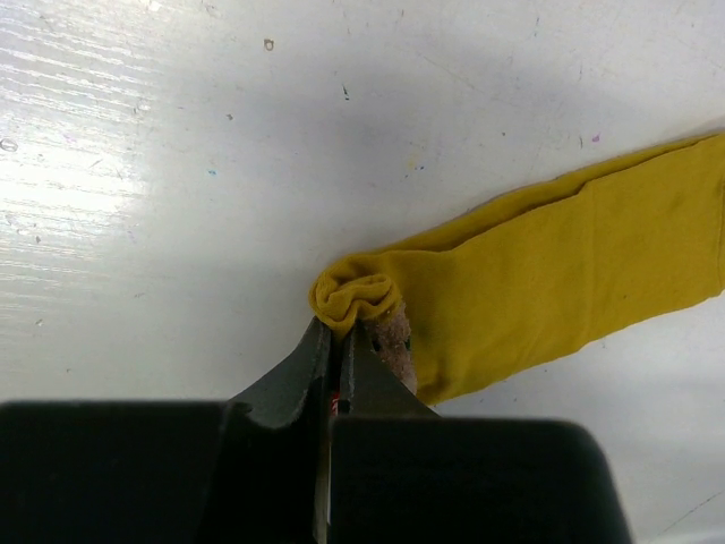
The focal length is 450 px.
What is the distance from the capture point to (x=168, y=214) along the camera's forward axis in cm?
13.6

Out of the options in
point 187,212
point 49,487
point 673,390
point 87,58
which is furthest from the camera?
point 673,390

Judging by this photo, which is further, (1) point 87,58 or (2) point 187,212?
(2) point 187,212

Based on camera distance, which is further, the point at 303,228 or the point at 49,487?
the point at 303,228

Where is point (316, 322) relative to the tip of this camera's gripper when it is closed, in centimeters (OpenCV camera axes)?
(-0.8, -0.3, -1.2)

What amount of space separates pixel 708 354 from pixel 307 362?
0.255m

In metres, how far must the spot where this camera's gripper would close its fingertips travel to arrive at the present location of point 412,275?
0.033

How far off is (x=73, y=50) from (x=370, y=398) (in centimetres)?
11.4

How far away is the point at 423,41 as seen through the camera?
134mm

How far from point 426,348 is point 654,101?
0.421ft

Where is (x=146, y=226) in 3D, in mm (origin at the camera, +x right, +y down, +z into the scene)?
(-66, -15, 135)

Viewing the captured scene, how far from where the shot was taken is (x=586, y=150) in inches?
6.58

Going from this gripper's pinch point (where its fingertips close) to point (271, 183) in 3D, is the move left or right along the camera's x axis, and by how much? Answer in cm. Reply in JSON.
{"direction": "left", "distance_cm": 2.2}

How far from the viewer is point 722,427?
0.288 metres

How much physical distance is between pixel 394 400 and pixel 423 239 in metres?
0.091

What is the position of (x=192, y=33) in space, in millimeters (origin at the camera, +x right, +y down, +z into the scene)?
(-45, -65, 117)

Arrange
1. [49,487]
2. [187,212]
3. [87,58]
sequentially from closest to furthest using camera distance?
[49,487]
[87,58]
[187,212]

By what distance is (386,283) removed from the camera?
0.487 ft

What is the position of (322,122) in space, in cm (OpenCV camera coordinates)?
(-1.2, -4.7, 13.7)

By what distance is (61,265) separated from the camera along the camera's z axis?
13.3 cm

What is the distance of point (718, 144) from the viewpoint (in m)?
0.177

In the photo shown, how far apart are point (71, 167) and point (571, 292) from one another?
0.616 feet

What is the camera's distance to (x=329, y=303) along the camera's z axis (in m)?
0.139

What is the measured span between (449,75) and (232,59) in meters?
0.067

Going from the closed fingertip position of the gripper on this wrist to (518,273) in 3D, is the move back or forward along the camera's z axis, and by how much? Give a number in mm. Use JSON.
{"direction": "forward", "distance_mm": 27}

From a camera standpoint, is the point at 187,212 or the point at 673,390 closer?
the point at 187,212

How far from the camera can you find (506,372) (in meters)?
0.200
